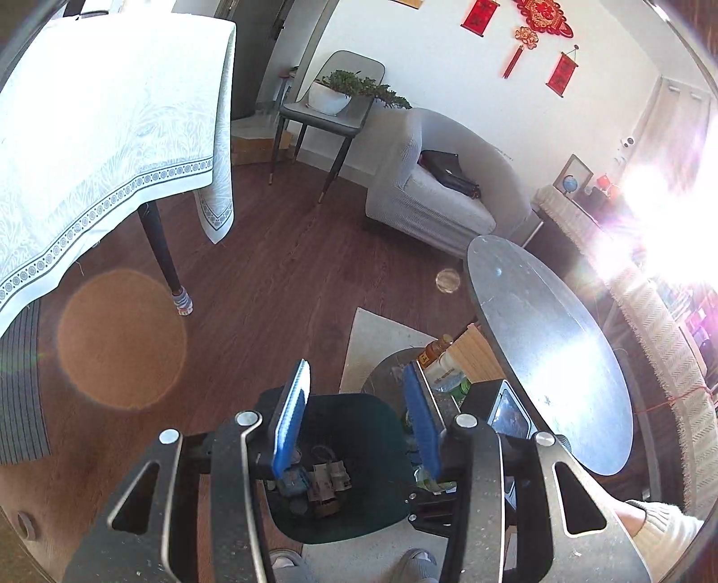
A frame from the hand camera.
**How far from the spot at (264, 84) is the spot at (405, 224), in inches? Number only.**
86.5

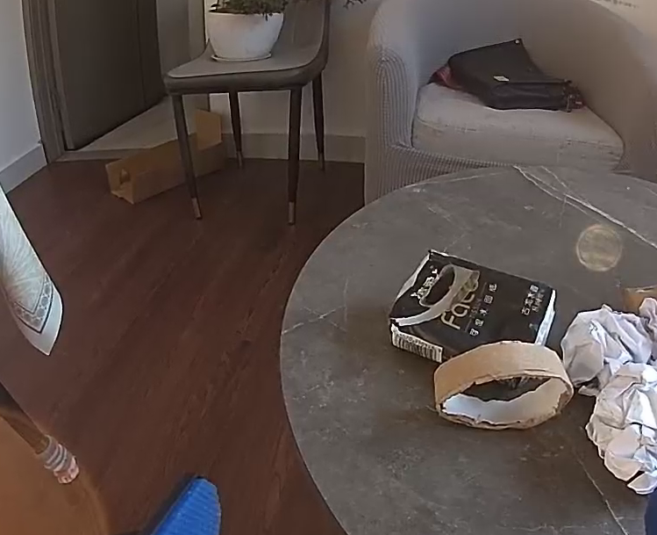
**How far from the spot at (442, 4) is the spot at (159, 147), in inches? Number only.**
41.9

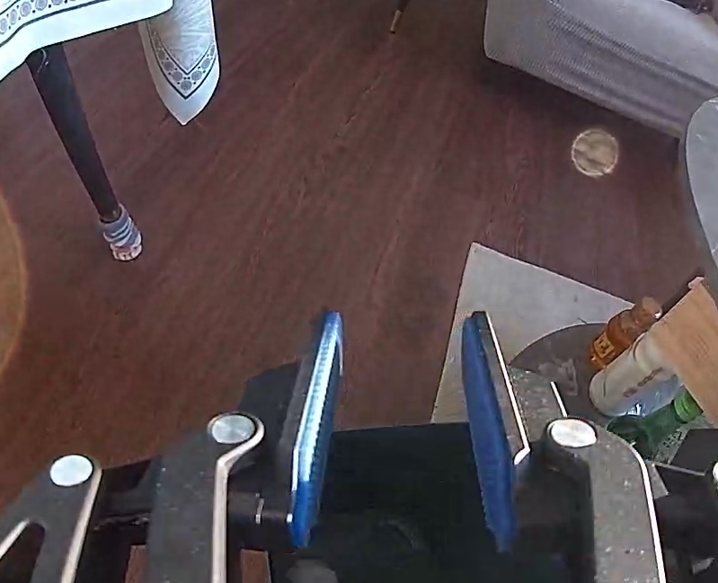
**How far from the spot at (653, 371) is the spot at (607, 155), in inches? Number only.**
31.9

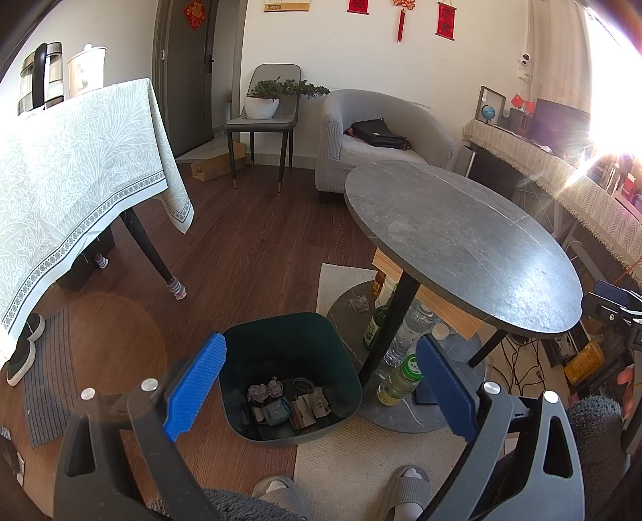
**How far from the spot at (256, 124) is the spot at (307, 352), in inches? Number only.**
48.4

